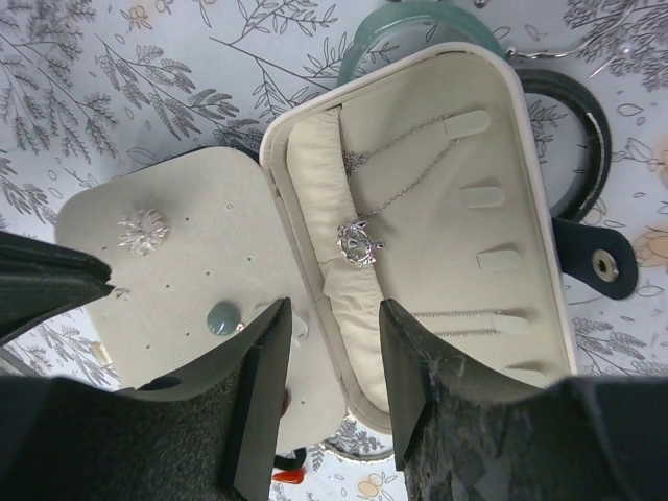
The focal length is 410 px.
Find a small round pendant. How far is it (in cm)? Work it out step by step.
Pixel: (356, 242)
Edge pixels: (345, 224), (373, 262)
Span in the image = √((373 − 345)² + (262 − 224)²) = 47 px
Real span ≈ 2.0 cm
Depth = focal length × real span / span in the image = 410 × 2.0 / 47 = 17.4 cm
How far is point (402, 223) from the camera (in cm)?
17.1
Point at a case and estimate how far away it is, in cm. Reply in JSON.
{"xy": [470, 239], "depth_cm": 15.8}
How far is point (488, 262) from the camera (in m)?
0.157
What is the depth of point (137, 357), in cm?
19.5
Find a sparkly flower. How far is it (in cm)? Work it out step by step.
Pixel: (144, 232)
Edge pixels: (119, 244), (164, 222)
Span in the image = √((164 − 119)² + (244 − 222)²) = 50 px
Real span ≈ 2.3 cm
Depth = focal length × real span / span in the image = 410 × 2.3 / 50 = 18.9 cm
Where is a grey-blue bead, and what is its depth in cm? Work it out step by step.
Pixel: (223, 318)
Edge pixels: (207, 318), (240, 318)
Span in the image = 240 − 207 = 33 px
Real span ≈ 1.6 cm
Depth = focal length × real span / span in the image = 410 × 1.6 / 33 = 19.9 cm
